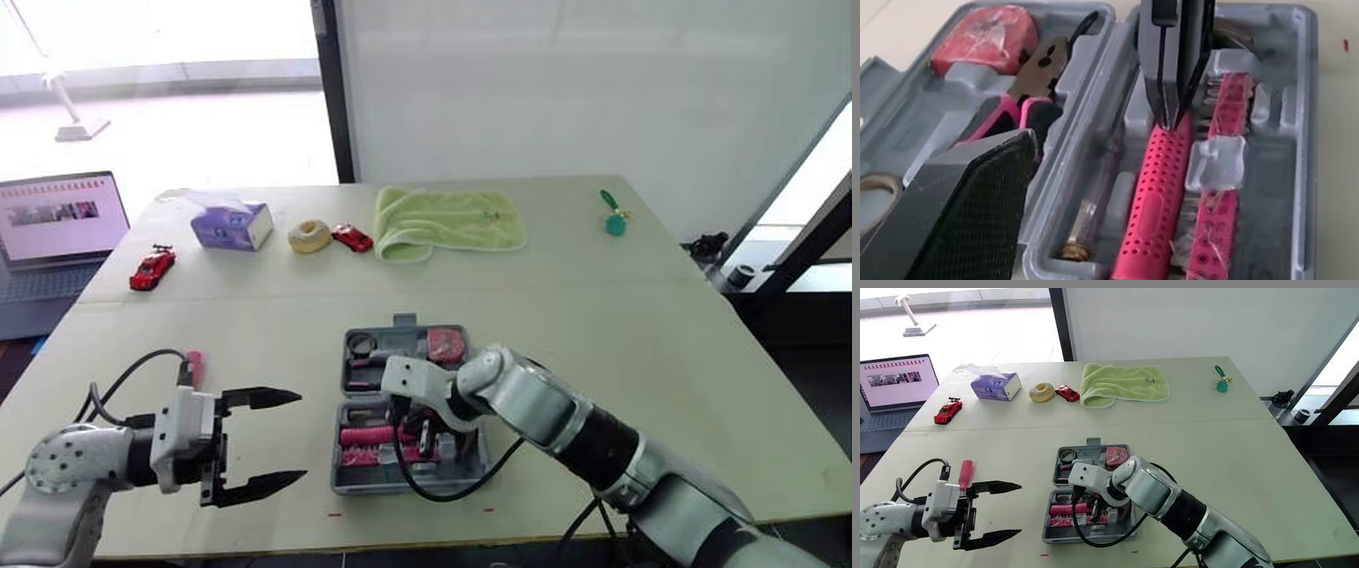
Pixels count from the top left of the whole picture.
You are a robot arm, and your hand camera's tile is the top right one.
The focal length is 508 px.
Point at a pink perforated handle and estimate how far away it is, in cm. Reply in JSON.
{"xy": [1156, 207], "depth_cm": 22.3}
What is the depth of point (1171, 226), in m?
0.22
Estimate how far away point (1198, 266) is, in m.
0.21
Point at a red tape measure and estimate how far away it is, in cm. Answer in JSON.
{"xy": [984, 44], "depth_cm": 31.8}
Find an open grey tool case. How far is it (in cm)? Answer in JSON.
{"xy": [1292, 225], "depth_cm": 22.5}
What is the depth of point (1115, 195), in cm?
24.1
